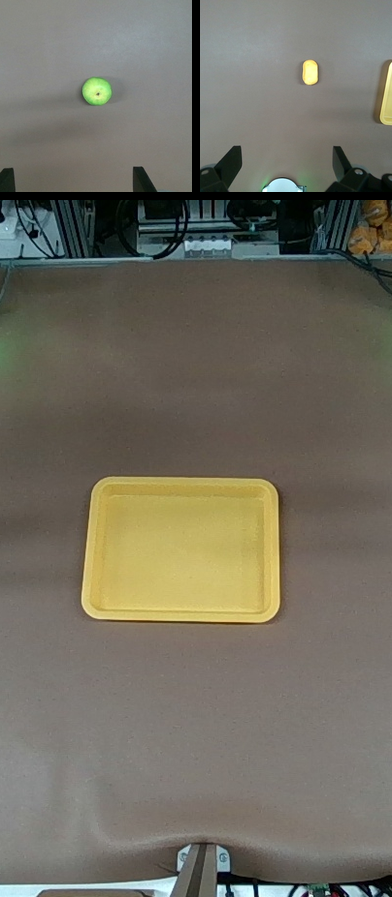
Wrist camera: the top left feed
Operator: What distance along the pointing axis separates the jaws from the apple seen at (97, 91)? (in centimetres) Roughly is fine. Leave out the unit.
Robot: 35
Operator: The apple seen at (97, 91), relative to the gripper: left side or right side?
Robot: right
